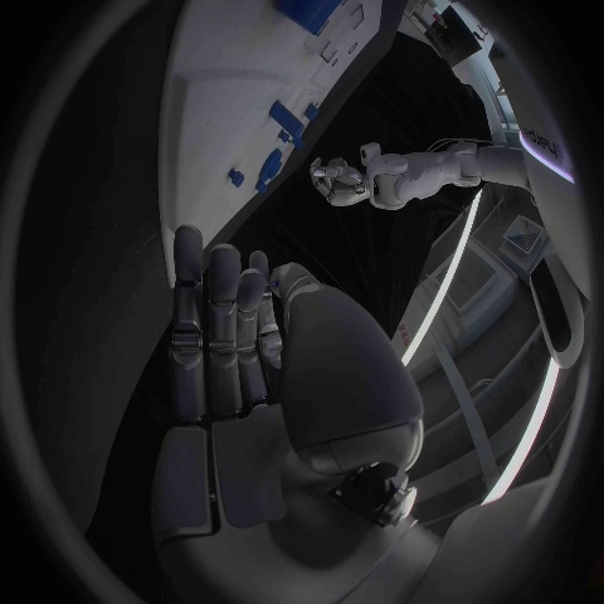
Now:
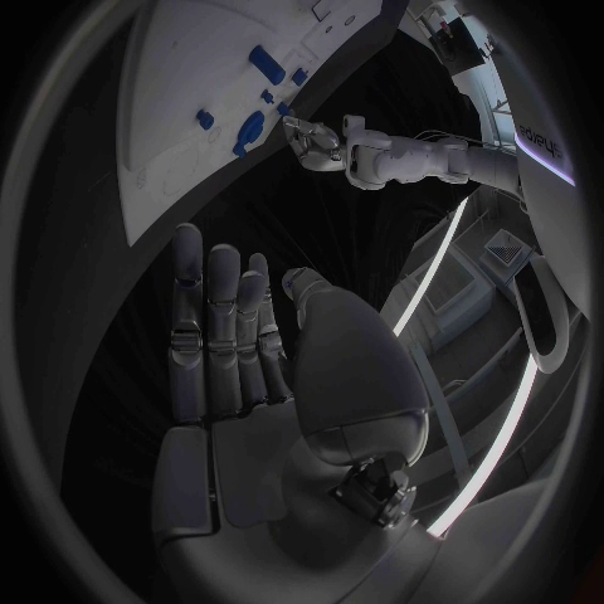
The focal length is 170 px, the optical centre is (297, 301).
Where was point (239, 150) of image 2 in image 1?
[260, 186]
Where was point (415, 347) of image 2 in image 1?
[440, 350]
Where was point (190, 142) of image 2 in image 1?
[221, 194]
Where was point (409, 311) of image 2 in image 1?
[432, 313]
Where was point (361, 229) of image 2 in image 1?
[379, 238]
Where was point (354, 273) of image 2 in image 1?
[374, 282]
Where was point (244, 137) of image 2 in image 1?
[265, 175]
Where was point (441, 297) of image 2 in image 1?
[463, 295]
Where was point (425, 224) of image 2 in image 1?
[442, 223]
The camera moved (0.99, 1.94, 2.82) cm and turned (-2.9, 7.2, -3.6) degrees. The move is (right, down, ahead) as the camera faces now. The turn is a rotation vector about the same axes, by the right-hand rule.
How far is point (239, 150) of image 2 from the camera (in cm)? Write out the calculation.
Same point in image 1: (260, 186)
Lens distortion: too large to triangulate
Depth ≈ 24.9 cm
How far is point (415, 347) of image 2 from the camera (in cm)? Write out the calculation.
Same point in image 1: (440, 350)
Lens distortion: too large to triangulate
Depth ≈ 191.1 cm
